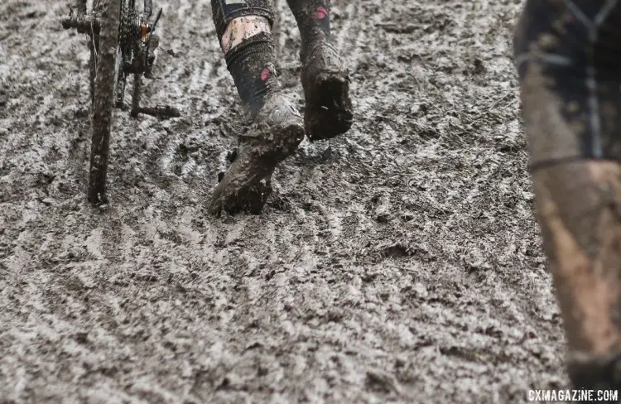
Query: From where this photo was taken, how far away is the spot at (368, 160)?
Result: 2155 millimetres
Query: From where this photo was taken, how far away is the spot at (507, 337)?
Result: 1533 millimetres
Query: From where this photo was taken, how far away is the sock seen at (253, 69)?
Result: 1895 millimetres
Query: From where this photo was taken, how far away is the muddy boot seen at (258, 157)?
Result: 1837 millimetres
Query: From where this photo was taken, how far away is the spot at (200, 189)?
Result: 2068 millimetres
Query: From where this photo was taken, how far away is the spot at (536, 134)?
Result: 1272 millimetres
